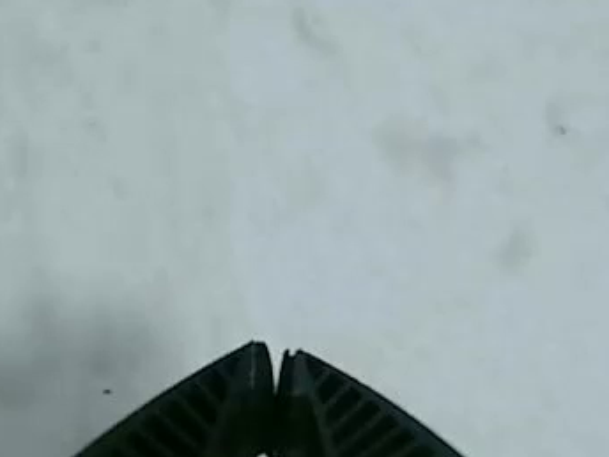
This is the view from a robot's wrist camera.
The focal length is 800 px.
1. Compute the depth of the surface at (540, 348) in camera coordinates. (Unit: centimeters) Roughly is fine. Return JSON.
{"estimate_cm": 15}
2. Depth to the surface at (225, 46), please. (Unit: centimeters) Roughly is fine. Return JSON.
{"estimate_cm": 14}
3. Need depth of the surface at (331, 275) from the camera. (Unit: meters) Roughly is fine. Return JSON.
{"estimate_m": 0.14}
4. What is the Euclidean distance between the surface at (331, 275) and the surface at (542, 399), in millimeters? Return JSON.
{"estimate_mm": 48}
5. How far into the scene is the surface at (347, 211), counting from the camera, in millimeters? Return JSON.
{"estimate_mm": 146}
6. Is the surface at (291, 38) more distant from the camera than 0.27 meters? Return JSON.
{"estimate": false}
